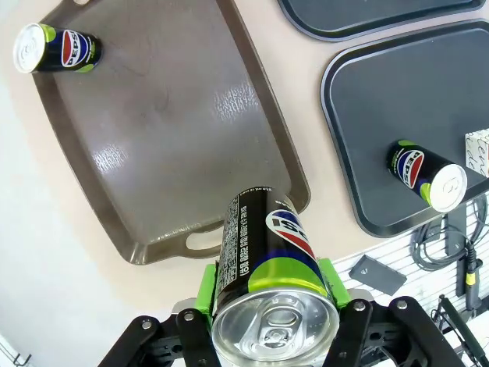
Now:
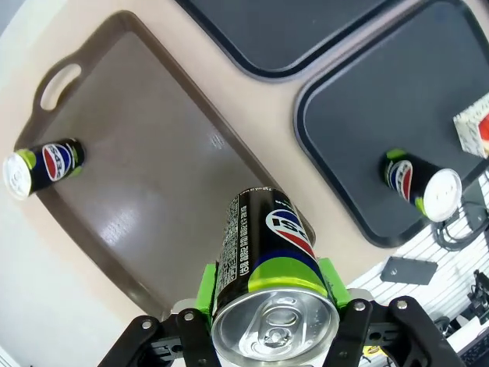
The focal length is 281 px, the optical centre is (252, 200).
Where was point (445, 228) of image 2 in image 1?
[424, 244]
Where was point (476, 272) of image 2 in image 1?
[442, 296]
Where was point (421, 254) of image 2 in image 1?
[394, 262]
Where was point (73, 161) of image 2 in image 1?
[89, 55]
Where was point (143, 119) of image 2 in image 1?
[173, 34]
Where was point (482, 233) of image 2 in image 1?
[455, 261]
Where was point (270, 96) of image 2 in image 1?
[305, 51]
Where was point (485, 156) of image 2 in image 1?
[487, 176]
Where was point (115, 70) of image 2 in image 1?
out of view
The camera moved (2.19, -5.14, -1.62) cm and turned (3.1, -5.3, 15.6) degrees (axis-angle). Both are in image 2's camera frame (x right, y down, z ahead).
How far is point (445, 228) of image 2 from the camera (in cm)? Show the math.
Match in image 1: (424, 244)
Lens distortion: too large to triangulate
Depth by eye ~ 53.5 cm
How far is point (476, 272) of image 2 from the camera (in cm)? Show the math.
Match in image 1: (442, 296)
Lens distortion: too large to triangulate
Depth by eye ~ 51.9 cm
